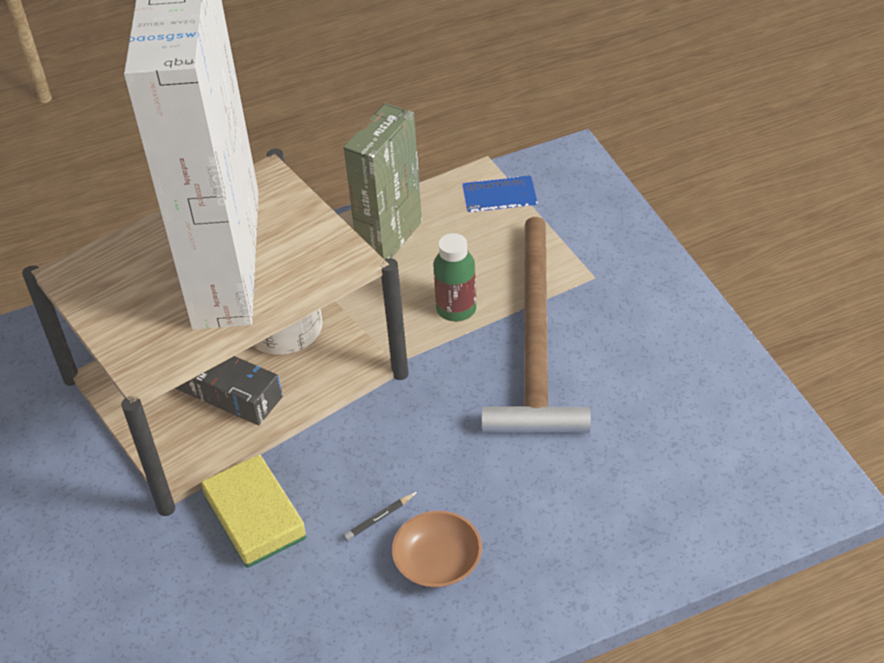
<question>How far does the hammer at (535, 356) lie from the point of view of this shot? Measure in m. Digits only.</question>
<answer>1.45</answer>
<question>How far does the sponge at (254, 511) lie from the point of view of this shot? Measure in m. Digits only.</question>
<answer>1.33</answer>
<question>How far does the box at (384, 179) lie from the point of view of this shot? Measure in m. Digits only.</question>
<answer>1.51</answer>
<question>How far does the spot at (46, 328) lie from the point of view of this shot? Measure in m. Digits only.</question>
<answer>1.42</answer>
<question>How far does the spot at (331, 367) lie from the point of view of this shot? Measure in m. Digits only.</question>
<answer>1.47</answer>
